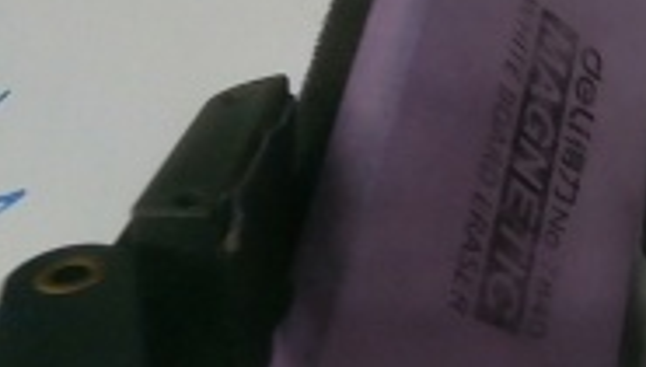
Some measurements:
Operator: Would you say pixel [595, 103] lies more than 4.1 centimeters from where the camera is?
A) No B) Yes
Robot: B)
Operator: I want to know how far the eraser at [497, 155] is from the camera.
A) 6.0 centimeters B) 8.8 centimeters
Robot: B)
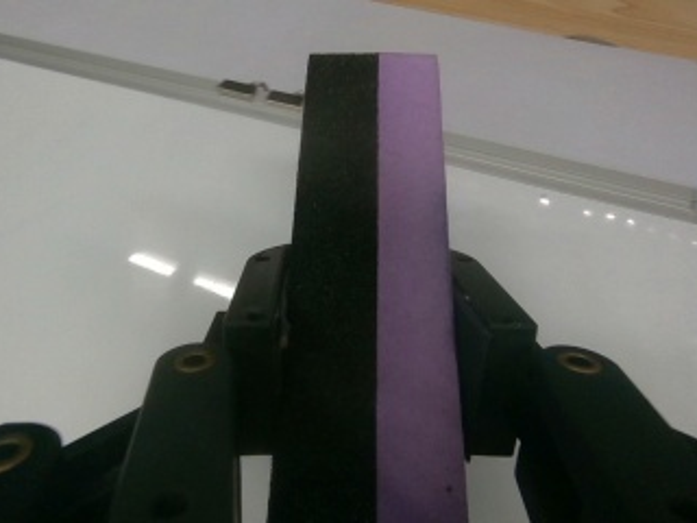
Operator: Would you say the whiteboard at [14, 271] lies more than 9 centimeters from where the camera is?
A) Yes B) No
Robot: A)
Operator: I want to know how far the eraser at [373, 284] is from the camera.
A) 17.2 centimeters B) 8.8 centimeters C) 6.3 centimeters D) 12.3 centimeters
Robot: B)
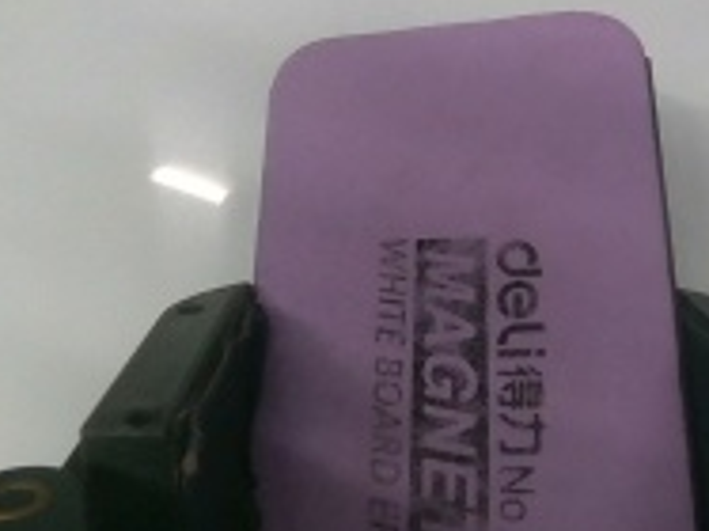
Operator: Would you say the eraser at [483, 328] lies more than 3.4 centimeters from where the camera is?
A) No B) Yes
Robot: B)
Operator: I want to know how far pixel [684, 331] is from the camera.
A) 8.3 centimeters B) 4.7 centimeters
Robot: A)
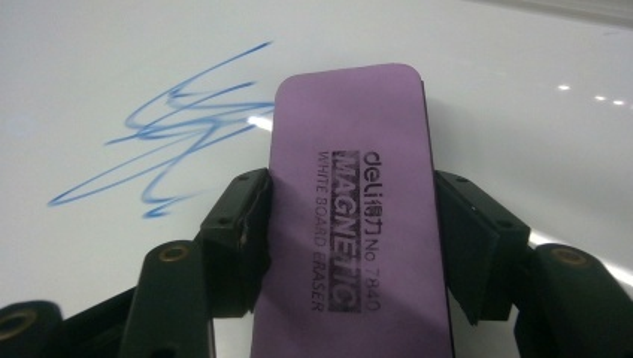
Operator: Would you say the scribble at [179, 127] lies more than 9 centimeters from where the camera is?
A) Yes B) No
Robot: A)
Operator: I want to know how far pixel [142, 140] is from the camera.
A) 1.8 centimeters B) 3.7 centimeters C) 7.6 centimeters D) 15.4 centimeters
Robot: D)
